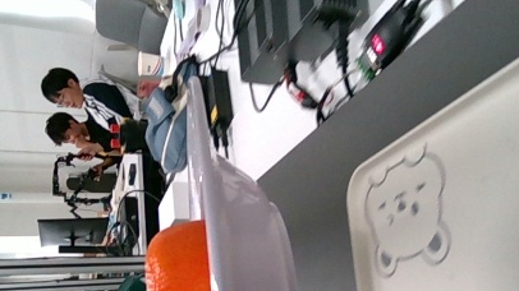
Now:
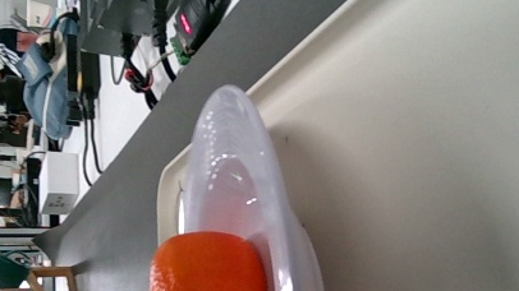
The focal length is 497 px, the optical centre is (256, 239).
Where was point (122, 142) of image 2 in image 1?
[271, 160]
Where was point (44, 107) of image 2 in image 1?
[164, 144]
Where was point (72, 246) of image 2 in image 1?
hidden
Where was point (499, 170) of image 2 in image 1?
out of view
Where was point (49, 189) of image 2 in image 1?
[174, 216]
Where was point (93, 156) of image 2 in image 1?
hidden
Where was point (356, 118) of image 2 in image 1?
out of view
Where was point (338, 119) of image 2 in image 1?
out of view
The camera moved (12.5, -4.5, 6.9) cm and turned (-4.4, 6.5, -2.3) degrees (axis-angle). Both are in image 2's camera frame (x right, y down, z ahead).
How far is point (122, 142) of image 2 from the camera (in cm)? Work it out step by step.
Match in image 1: (271, 160)
Lens distortion: small
With the camera's turn undone = (271, 160) rotated by (4.4, -6.5, 2.3) degrees = (218, 120)
Shift in x = 218 − 122 = 96 px
Pixels from centre = 218 − 256 = -38 px
Depth = (focal length × move right − pixels from centre × move ahead) ÷ shift = (497 × 12.5 − (-38) × 6.9) ÷ 96 = (6212.5 − (-262.2)) ÷ 96 = 6474.7 ÷ 96 = 67.4 cm
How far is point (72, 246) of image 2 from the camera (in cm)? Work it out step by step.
Match in image 1: hidden, so can't triangulate
Depth by eye ≈ 106.7 cm
